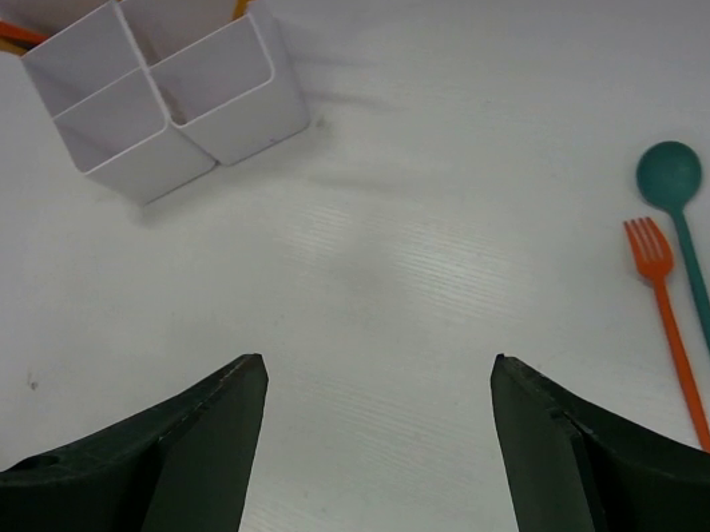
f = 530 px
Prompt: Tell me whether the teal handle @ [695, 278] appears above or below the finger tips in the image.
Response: above

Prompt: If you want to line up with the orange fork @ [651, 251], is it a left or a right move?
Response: right

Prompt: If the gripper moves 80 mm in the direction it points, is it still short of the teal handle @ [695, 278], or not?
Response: yes

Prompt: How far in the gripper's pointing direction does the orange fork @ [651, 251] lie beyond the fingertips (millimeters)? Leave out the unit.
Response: 168

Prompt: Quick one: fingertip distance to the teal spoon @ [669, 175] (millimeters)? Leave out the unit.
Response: 303

